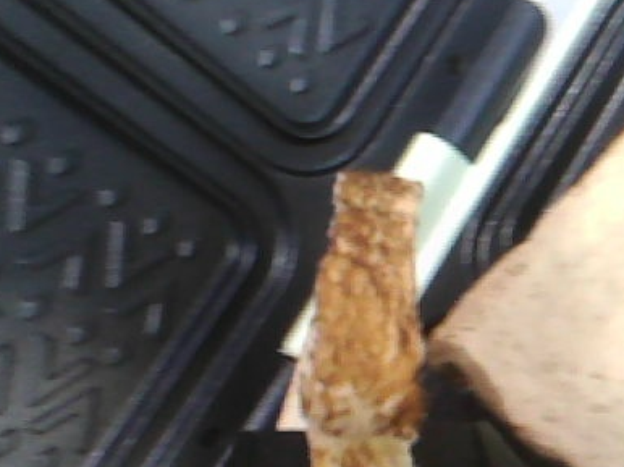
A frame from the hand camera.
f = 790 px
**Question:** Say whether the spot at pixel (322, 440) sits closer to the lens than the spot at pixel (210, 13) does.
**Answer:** Yep.

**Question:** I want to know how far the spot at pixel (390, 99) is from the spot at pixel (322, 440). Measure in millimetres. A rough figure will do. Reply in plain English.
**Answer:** Just about 148 millimeters.

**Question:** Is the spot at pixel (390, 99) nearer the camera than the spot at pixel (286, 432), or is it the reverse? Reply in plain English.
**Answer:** Pretty sure it's the spot at pixel (286, 432).

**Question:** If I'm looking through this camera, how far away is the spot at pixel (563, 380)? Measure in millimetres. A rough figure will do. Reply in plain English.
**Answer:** I'd estimate 153 millimeters.

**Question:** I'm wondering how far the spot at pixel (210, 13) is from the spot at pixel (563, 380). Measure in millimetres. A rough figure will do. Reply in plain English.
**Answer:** Roughly 124 millimeters in a straight line.

